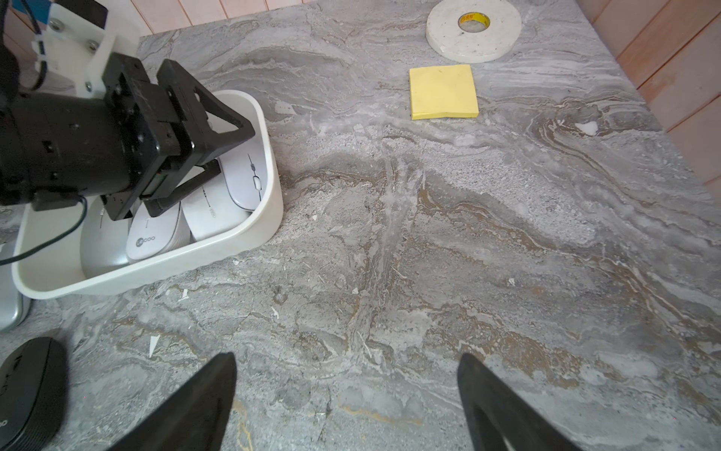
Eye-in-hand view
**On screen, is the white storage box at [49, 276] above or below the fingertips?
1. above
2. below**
1.

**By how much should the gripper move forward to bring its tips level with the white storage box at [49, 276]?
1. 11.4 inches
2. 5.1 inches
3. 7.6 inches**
2.

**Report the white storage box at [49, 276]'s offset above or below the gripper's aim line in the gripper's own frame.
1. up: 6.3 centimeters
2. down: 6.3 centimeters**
2.

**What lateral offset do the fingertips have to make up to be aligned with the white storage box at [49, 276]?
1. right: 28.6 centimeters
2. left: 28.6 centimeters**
2.

